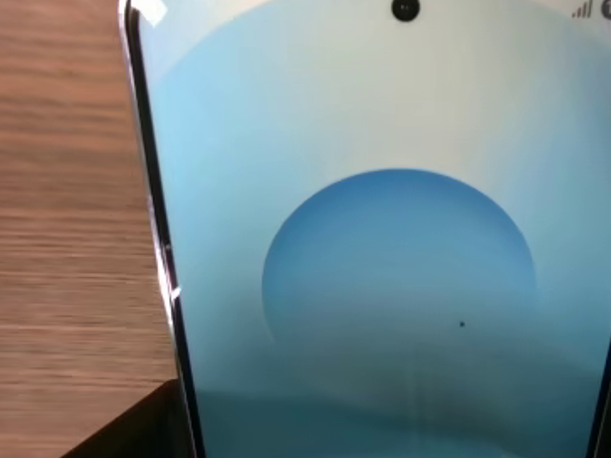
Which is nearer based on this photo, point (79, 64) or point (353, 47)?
point (353, 47)

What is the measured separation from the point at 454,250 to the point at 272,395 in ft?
0.13

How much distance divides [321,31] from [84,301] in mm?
100

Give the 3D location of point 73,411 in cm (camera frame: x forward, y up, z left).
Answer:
(15.7, -4.9, 6.1)

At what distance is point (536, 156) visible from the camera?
2.84 inches

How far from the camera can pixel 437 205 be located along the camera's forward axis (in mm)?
77

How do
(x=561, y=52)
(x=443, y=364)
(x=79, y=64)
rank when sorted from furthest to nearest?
(x=79, y=64), (x=443, y=364), (x=561, y=52)

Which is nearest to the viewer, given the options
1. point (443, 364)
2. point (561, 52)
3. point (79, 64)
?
point (561, 52)

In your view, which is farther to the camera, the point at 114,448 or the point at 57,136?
the point at 57,136

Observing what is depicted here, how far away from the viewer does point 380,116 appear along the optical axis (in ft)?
0.24

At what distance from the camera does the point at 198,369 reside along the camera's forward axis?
92mm

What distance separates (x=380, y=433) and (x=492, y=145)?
53mm

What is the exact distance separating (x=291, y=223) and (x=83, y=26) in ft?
0.23

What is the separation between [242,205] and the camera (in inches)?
3.21

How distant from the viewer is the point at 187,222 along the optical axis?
83 millimetres

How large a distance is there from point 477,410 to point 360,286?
30 millimetres

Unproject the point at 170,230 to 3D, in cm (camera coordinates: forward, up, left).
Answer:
(8.4, 0.0, 1.9)

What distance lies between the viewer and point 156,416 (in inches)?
3.47

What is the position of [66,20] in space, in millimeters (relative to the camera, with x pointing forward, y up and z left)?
(119, 43, 48)

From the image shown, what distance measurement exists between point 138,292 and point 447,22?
3.98 inches

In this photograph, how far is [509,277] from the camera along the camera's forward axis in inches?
3.12

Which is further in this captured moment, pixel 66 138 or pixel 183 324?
pixel 66 138

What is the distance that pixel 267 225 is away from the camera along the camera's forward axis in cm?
8.2
